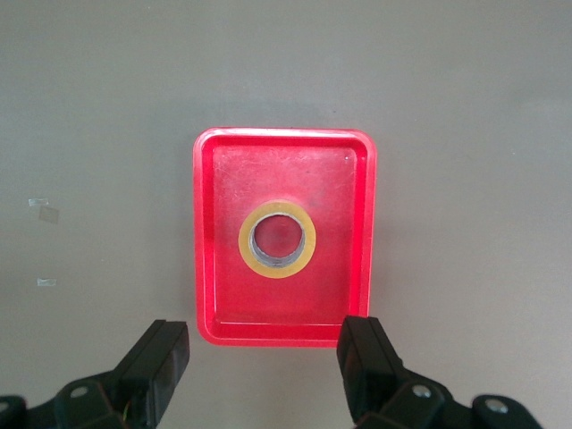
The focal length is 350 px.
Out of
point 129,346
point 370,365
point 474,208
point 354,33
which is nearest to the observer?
point 370,365

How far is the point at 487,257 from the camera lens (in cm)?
55.1

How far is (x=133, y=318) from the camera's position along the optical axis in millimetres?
568

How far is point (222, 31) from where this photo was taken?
50.6cm

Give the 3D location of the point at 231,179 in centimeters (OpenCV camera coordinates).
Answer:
(-8.7, -5.7, 53.5)

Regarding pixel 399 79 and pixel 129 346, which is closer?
pixel 399 79

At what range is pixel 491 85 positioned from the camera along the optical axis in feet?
1.685

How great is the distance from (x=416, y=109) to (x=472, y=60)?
4.25 inches

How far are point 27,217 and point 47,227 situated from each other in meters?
0.035

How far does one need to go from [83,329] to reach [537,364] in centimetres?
76.2

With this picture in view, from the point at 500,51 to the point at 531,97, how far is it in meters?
0.084

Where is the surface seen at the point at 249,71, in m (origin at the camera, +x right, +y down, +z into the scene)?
(-0.057, -0.216, 0.513)

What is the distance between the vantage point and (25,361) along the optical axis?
1.899ft

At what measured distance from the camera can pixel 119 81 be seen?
516 millimetres

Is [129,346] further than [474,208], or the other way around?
[129,346]

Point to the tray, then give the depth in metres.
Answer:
(206, 267), 0.534 metres

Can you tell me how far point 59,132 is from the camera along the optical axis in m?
0.527

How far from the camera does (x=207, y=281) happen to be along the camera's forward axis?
540mm
